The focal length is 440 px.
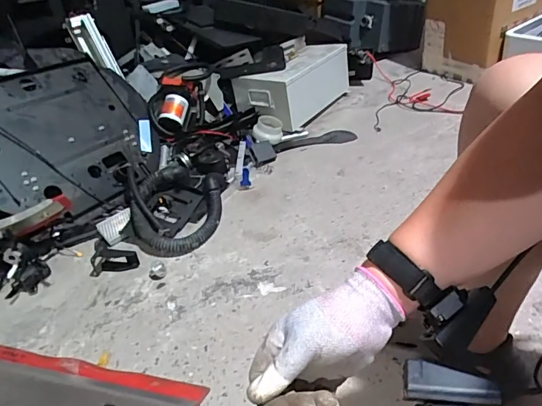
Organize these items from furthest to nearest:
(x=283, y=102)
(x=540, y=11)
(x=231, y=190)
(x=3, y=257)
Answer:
(x=540, y=11)
(x=283, y=102)
(x=231, y=190)
(x=3, y=257)

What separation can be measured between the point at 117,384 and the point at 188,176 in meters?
0.922

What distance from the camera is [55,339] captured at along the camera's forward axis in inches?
37.62

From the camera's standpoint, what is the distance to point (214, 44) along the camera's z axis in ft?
4.742

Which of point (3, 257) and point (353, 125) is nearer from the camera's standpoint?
point (3, 257)

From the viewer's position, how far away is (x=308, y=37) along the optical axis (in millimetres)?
1614

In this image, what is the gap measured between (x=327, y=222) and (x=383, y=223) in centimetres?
14.6

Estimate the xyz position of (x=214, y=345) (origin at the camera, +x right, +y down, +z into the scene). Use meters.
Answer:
(-0.112, 0.284, 0.875)

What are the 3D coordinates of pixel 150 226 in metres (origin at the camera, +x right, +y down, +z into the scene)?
(-0.303, 0.059, 1.129)

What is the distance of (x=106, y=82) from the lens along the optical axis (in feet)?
4.181

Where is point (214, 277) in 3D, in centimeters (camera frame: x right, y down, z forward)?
(-12.9, 17.2, 102.3)

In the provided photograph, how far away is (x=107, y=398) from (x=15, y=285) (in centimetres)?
87.6

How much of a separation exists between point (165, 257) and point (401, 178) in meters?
0.685

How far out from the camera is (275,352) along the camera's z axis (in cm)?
37.6

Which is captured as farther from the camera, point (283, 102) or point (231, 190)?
point (283, 102)

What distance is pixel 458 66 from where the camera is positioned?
1646 mm

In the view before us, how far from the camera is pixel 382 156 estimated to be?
52.71 inches

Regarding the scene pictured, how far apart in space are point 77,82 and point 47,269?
50.7cm

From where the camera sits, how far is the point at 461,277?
0.366 meters

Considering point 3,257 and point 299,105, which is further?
point 299,105

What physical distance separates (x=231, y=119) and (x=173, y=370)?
0.797 metres

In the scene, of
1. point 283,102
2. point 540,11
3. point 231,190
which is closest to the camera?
point 231,190

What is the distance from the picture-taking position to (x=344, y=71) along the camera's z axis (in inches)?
63.67
